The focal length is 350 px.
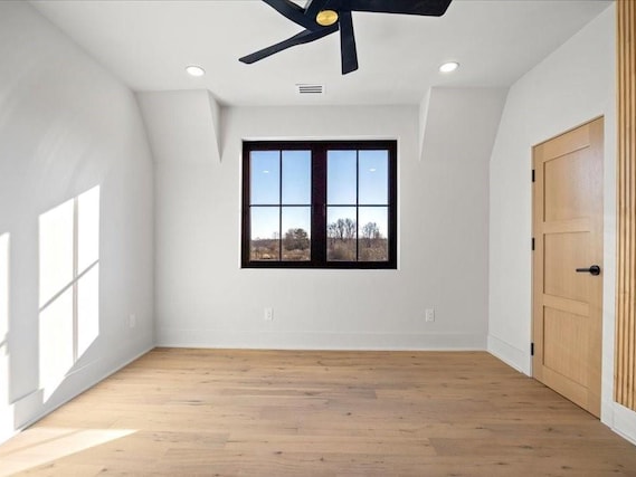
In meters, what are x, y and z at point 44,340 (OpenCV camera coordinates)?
(-1.76, 0.65, 2.15)

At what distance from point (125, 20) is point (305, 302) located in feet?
9.10

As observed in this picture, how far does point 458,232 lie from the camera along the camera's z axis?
11.9 feet

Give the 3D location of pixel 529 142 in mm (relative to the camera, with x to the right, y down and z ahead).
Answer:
(1776, -810, 2992)

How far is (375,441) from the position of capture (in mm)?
1941

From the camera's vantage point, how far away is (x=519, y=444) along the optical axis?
6.46ft

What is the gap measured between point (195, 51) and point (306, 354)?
2823 millimetres

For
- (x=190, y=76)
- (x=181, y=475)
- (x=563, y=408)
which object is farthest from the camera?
(x=190, y=76)

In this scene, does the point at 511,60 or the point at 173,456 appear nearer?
the point at 173,456

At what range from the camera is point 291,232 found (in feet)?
12.3

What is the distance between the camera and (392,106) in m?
3.64

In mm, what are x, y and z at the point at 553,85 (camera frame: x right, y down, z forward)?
(1781, -1160, 2695)

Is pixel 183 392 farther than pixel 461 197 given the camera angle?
No

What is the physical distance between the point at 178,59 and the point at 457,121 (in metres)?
2.58

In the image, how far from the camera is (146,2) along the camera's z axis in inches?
80.0

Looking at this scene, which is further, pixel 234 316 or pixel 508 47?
pixel 234 316

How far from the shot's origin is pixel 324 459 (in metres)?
1.77

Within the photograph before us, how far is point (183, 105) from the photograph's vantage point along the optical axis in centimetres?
330

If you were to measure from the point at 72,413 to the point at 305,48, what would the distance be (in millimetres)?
2966

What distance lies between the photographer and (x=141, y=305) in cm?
335

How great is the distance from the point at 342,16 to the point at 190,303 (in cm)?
297

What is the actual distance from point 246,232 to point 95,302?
1552 mm

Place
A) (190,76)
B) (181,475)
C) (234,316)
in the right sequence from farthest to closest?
(234,316)
(190,76)
(181,475)
